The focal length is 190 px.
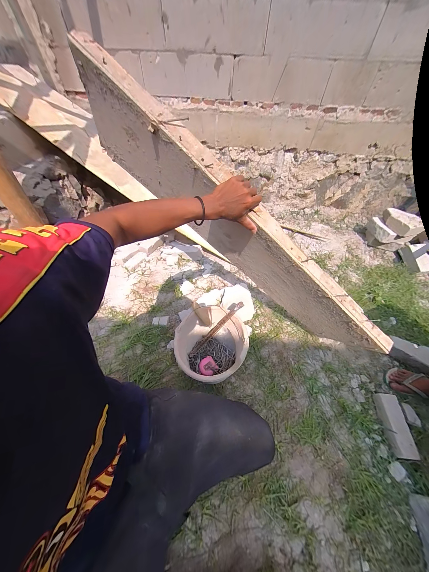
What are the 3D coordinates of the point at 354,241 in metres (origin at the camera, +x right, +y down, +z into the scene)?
(1.080, -0.346, 1.460)

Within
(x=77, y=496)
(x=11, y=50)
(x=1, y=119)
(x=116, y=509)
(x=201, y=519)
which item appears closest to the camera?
(x=77, y=496)

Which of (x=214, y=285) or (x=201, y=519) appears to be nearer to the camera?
(x=201, y=519)

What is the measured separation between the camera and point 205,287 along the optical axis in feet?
3.64

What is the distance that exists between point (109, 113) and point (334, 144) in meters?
1.63

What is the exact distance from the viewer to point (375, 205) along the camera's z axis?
5.457 feet

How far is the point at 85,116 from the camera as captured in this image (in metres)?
1.28

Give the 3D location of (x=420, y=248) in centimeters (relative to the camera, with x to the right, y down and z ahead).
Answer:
(141.2, -25.5, 129.2)

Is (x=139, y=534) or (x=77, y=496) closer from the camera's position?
(x=77, y=496)

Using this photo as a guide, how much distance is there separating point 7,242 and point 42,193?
1.50m

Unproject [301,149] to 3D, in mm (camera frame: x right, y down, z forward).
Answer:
(670, -1057, 1463)

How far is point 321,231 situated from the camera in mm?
1476

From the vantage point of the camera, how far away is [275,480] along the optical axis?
589 millimetres

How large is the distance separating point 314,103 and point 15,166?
6.410 feet

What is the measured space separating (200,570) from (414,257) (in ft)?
6.18

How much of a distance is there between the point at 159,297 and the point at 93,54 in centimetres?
86.4

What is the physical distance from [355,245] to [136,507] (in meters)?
1.78

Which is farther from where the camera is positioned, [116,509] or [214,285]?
[214,285]

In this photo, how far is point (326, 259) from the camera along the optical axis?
4.447ft

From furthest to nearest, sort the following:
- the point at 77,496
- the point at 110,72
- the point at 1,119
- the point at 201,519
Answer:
the point at 1,119 > the point at 201,519 > the point at 110,72 > the point at 77,496

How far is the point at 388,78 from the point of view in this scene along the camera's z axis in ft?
3.84

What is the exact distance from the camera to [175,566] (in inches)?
19.14

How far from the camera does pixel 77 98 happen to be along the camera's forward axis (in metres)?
1.32
